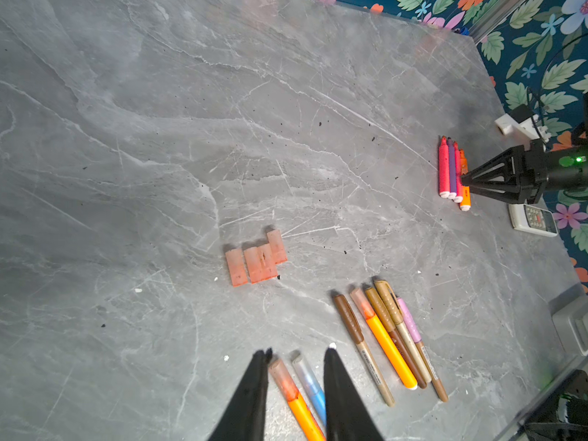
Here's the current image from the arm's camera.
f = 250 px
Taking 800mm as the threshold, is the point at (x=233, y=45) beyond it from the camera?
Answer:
no
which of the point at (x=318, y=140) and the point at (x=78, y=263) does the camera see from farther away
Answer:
the point at (x=318, y=140)
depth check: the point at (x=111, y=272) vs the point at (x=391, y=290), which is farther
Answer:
the point at (x=391, y=290)
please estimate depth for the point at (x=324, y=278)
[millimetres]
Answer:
307mm
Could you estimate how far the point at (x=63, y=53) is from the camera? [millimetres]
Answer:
269mm
